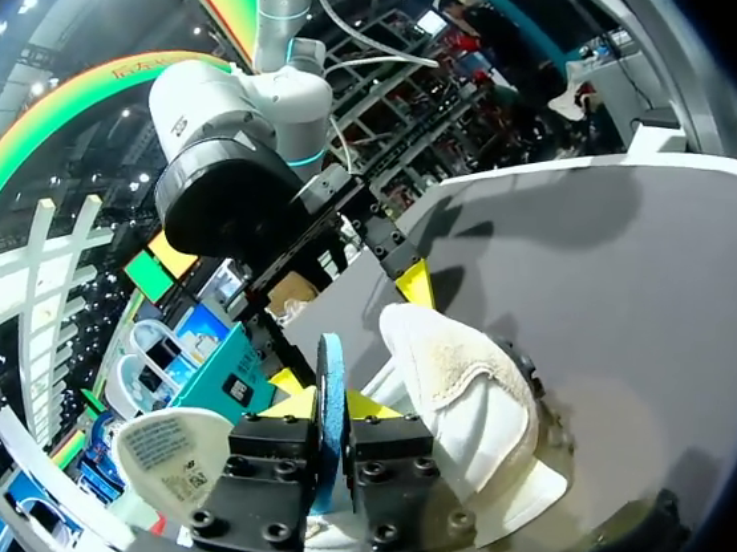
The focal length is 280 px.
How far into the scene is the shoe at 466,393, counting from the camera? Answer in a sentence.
Seen from the camera, the shoe at 466,393 lies at a depth of 81 mm.
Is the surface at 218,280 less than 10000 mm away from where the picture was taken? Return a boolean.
True
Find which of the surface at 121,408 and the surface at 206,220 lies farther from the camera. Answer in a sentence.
Of the surface at 121,408 and the surface at 206,220, the more remote from the camera is the surface at 121,408.
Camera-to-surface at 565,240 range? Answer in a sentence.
The range from the camera to the surface at 565,240 is 220 mm.
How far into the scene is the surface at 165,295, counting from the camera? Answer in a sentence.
The estimated depth of the surface at 165,295 from the camera is 5543 mm.
